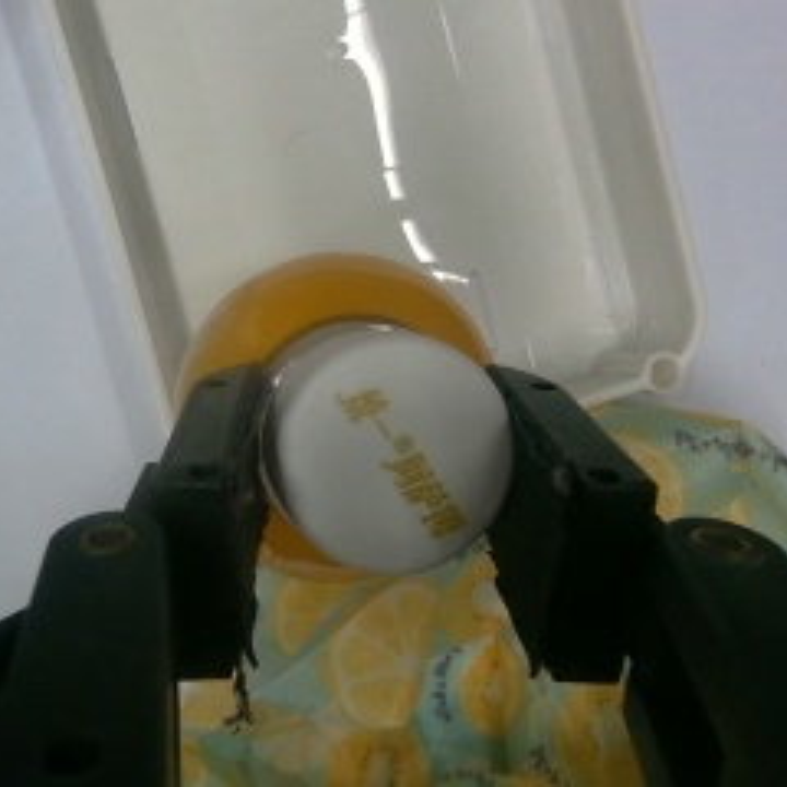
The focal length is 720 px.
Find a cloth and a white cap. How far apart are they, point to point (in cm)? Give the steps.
Cloth: pixel (401, 700), depth ≈ 21.1 cm
White cap: pixel (385, 431), depth ≈ 9.2 cm
Offset in the image plane ≈ 8.8 cm
Depth offset = 21.1 − 9.2 = 11.9 cm
Total distance = √(offset in the image plane² + depth offset²) = √(8.8² + 11.9²) = 14.8 cm
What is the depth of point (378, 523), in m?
0.092
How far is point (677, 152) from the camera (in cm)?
30.4
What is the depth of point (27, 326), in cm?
27.1
